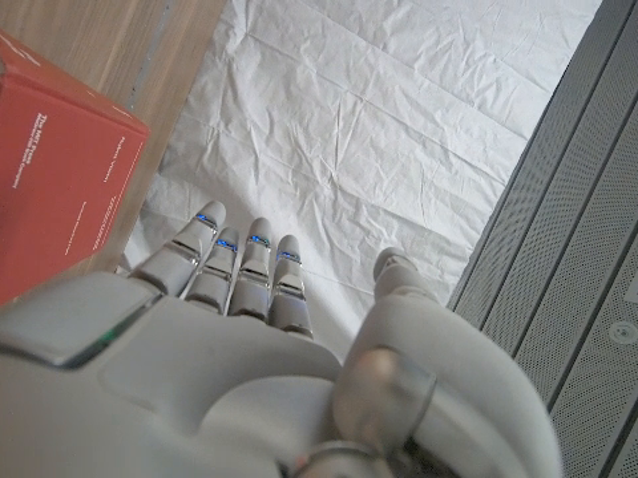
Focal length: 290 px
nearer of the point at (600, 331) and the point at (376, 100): The point at (376, 100)
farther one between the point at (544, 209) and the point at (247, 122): The point at (544, 209)
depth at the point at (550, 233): 145 cm
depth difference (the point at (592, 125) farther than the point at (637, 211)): 27 cm
